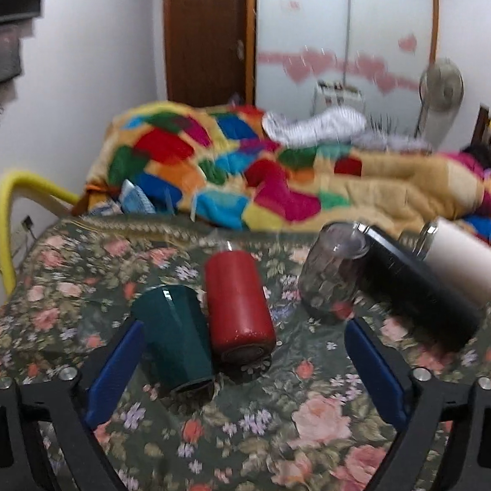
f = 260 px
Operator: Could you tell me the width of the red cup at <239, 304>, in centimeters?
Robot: Best guess: 5.6 centimetres.
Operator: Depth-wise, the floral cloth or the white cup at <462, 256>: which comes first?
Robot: The nearer one is the floral cloth.
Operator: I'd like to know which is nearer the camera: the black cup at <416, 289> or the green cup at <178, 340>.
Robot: It looks like the green cup is nearer.
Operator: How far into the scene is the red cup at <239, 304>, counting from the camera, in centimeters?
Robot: 23.0 centimetres, roughly.
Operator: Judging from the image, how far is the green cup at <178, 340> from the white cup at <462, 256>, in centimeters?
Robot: 33.9 centimetres
